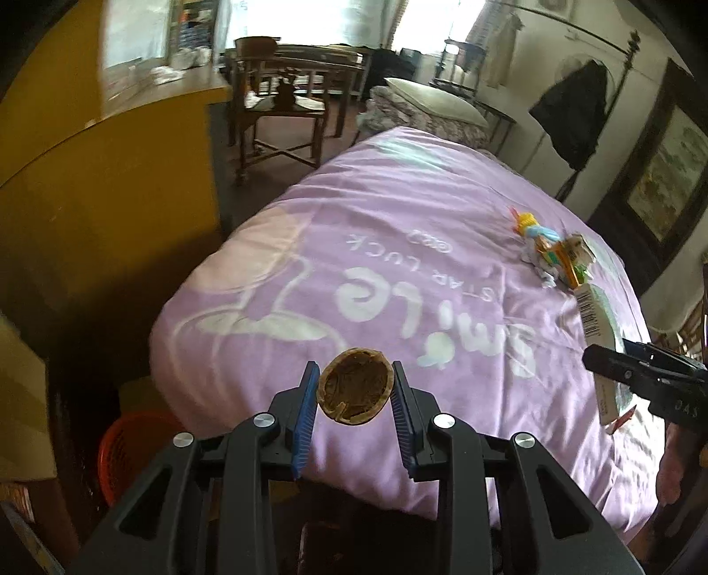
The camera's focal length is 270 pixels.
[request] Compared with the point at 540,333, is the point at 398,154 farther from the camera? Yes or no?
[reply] yes
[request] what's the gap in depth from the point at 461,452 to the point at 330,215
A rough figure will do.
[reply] The offset in depth of the point at 330,215 relative to the point at 461,452 is 272 mm.
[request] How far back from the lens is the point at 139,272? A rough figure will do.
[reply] The range from the camera to the point at 139,272 is 306 mm.
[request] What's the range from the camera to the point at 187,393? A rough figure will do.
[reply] Looking through the camera, the point at 187,393 is about 200 mm away.
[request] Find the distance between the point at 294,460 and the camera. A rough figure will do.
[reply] Seen from the camera, the point at 294,460 lies at a depth of 67 mm.
